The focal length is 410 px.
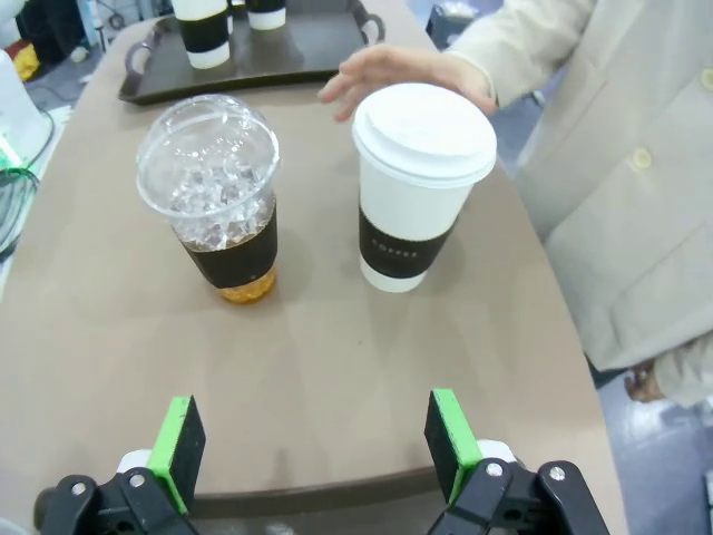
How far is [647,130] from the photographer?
25.1cm

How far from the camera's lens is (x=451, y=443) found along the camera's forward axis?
10.1 cm

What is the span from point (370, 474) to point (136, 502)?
21.2 centimetres

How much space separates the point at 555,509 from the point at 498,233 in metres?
0.319

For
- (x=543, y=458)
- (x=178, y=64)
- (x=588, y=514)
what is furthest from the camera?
(x=178, y=64)

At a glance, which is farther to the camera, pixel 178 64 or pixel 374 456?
pixel 178 64

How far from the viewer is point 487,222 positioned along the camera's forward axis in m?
0.369

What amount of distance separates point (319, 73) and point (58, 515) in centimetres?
50.0

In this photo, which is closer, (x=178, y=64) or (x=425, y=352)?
(x=425, y=352)

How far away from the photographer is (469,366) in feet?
0.988

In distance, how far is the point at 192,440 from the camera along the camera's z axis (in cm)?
11.4

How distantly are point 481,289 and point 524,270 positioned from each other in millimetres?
44

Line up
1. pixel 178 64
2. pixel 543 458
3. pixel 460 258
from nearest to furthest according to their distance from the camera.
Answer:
pixel 543 458 → pixel 460 258 → pixel 178 64

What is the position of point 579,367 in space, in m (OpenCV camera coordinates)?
(0.183, 0.069, 0.282)

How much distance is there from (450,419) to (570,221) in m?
0.329

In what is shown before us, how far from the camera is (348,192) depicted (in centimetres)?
38.2

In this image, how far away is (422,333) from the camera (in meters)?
0.316

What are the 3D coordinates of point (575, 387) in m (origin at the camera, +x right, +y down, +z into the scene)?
(0.175, 0.083, 0.274)

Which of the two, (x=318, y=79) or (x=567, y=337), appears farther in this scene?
(x=318, y=79)

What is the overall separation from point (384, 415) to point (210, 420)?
127 mm

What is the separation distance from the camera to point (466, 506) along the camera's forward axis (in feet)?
0.244

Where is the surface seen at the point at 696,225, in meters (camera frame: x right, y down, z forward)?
(0.264, -0.041, 0.225)

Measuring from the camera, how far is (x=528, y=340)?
303 millimetres
